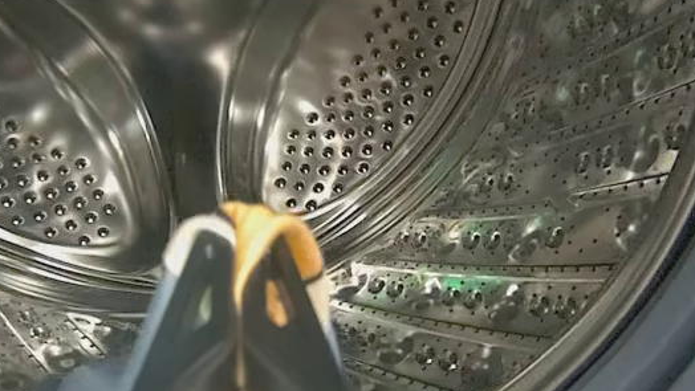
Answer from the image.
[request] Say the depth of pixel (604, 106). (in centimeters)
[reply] 37.0
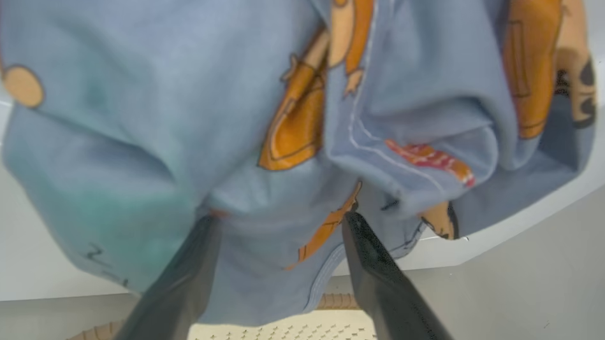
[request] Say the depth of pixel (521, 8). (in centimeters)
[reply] 6.8
